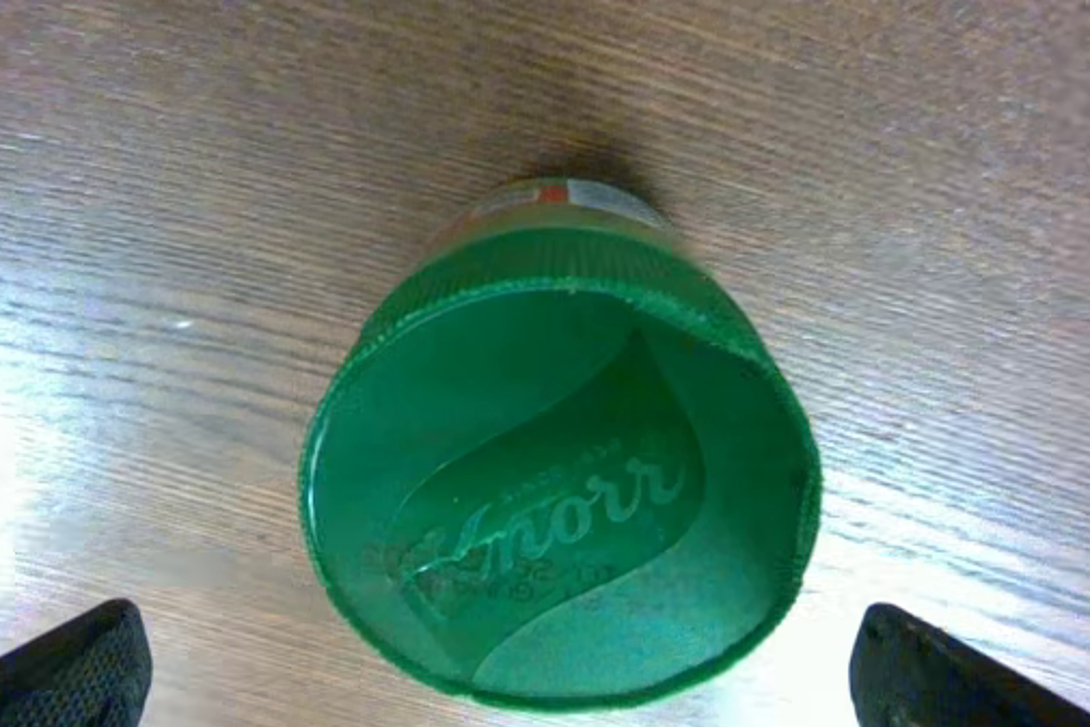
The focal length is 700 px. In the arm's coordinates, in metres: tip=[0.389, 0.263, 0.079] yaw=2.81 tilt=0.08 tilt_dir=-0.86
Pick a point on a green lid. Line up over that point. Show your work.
Green lid: at (560, 486)
Spot straight below the gripper: (490, 643)
Offset right in the picture ~ 0.008 m
Offset up in the picture ~ 0.023 m
Picture right, in the arm's axes = (cos(yaw), sin(yaw)) = (cos(2.81), sin(2.81)) = (-0.946, 0.326)
Picture up, in the arm's axes = (-sin(yaw), cos(yaw)) = (-0.326, -0.946)
Move = offset right * picture right + offset up * picture up = 0.008 * (-0.946, 0.326) + 0.023 * (-0.326, -0.946) = (-0.015, -0.019) m
Goal = tip + move = (0.389, 0.263) + (-0.015, -0.019) = (0.374, 0.244) m
Distance to move = sqrt((-0.015)**2 + (-0.019)**2) = 0.024 m
Already lined up (within 0.02 m)? 0.024 >= 0.02, so no
